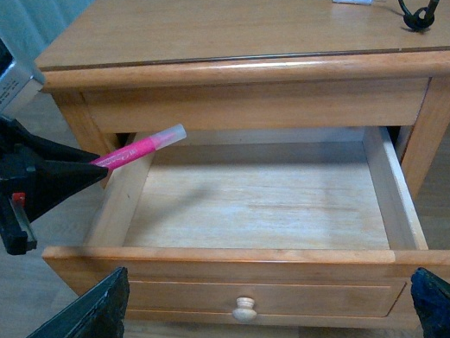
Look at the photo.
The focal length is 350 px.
Give me the depth of the marker.

324 mm

left or right to line up w/ the marker?

left

Check the distance from my fingertips to the drawer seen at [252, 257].

190 mm

